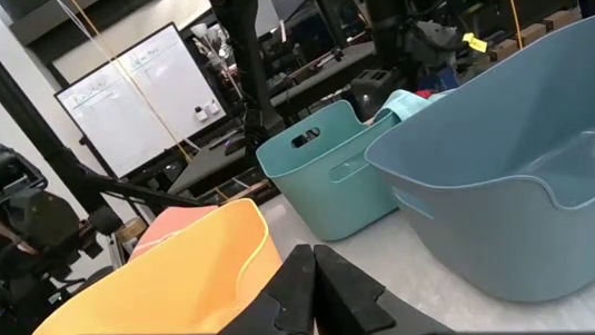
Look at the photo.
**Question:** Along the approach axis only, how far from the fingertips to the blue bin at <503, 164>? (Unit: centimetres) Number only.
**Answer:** 28.3

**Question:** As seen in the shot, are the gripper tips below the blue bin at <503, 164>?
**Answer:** yes

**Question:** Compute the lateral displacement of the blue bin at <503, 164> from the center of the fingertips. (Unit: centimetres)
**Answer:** 22.9 right

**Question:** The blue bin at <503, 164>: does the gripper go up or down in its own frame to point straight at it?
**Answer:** down

